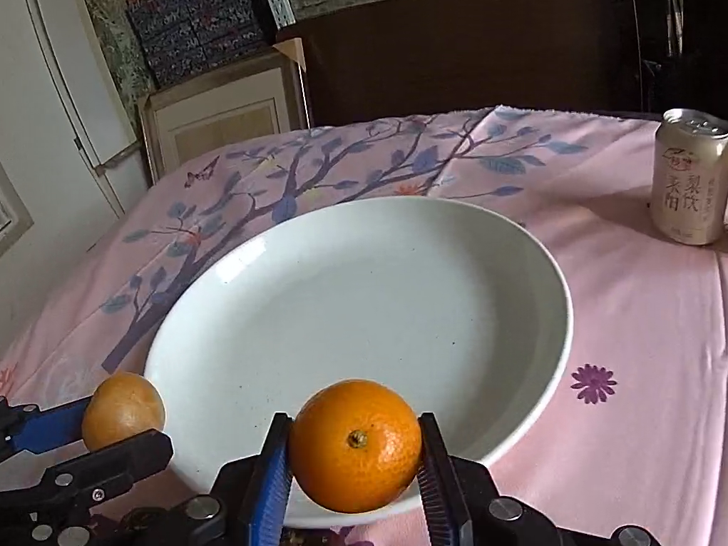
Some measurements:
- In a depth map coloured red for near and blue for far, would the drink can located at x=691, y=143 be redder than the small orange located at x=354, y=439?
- no
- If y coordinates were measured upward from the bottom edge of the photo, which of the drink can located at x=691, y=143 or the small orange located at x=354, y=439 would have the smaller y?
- the small orange
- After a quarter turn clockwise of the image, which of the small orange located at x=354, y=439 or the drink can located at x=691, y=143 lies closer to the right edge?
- the drink can
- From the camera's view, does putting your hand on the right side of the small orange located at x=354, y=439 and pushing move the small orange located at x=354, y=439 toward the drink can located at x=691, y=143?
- no
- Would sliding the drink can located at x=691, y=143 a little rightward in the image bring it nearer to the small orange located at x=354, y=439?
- no
